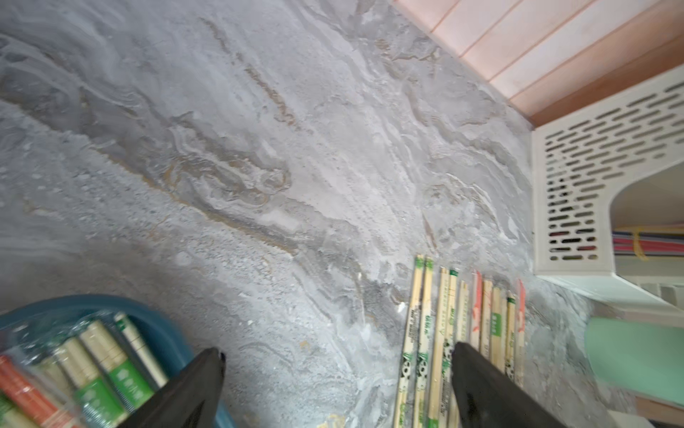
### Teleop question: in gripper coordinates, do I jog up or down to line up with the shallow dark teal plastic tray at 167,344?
Down.

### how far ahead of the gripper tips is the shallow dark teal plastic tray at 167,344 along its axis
4.4 centimetres.

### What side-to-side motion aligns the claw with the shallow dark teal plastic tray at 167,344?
Left by 11.1 centimetres.

